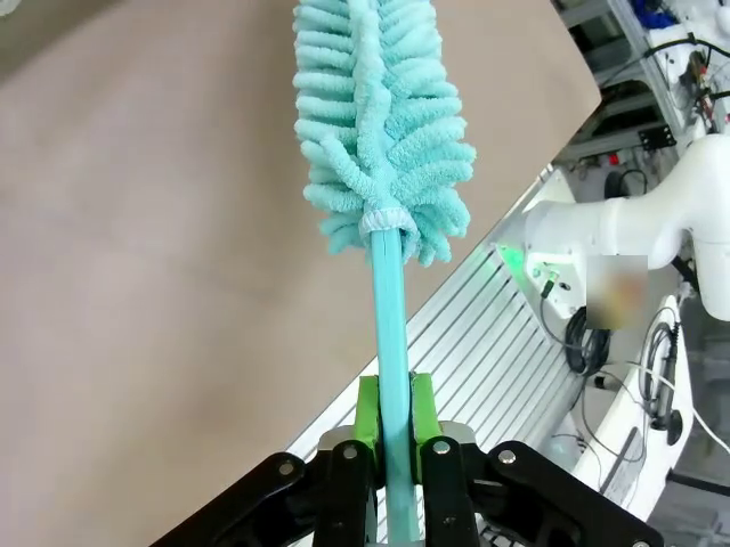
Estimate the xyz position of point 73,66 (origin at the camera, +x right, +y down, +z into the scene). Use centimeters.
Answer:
(-24.6, -17.8, 24.7)

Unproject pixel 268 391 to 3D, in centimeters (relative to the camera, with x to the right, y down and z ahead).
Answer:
(-8.6, 9.5, 34.0)

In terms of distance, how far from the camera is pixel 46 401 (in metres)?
0.247

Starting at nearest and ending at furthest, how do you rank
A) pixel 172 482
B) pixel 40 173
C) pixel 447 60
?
pixel 40 173 < pixel 172 482 < pixel 447 60

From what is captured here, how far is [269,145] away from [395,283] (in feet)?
0.835

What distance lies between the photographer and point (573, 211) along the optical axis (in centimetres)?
62.6

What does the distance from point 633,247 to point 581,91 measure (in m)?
0.268

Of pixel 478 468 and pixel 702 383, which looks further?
pixel 702 383

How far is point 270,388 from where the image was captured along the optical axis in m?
0.340

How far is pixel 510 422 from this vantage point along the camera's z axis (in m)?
0.690

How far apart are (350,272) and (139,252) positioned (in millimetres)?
184

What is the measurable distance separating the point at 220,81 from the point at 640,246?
57.1 cm

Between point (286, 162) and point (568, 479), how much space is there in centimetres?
32.2

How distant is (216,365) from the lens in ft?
1.043

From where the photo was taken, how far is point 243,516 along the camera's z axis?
0.265ft

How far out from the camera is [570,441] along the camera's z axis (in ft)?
2.348

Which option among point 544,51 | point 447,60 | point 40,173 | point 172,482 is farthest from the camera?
point 544,51

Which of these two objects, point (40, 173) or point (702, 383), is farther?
point (702, 383)

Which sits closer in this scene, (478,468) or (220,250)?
(478,468)

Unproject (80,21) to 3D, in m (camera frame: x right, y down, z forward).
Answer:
(-0.252, -0.226, 0.244)

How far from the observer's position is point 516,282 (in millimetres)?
690

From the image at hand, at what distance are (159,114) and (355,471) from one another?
0.314m

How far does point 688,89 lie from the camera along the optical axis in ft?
4.158
